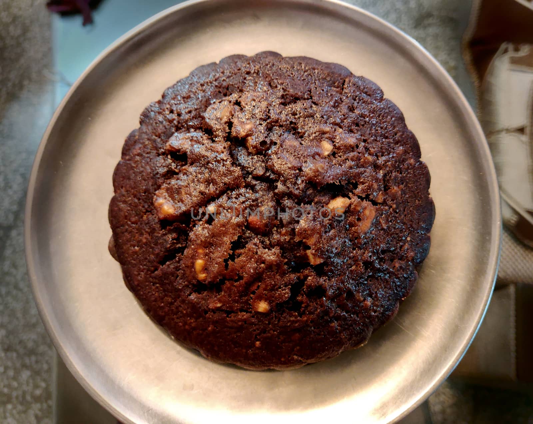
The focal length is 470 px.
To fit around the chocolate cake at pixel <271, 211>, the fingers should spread 17.0 centimetres.
